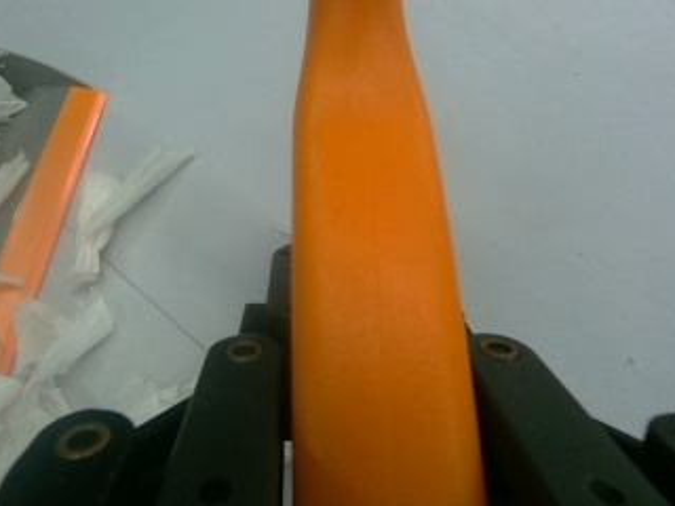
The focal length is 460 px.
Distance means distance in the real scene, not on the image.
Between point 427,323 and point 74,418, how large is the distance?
53mm

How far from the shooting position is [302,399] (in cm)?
6.8

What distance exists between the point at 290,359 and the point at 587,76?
208mm

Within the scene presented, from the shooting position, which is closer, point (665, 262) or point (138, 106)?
point (665, 262)

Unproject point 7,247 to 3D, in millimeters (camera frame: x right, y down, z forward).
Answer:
(-133, -2, 174)

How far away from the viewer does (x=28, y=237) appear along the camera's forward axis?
0.580 feet

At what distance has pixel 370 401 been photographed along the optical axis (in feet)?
0.215

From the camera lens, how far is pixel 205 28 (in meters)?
0.240

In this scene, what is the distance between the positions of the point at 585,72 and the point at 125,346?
0.230 metres

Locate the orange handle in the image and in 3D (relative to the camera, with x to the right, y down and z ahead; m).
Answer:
(372, 211), at (0.006, -0.007, 0.076)

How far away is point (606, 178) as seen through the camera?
0.190 m

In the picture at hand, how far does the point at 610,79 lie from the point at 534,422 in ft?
0.681

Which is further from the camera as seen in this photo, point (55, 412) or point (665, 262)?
point (665, 262)

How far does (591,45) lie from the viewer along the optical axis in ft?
0.745

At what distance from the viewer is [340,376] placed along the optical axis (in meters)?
0.067

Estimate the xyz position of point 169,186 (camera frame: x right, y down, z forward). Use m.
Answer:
(-0.071, -0.028, 0.188)

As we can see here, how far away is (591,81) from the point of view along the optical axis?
0.708 feet
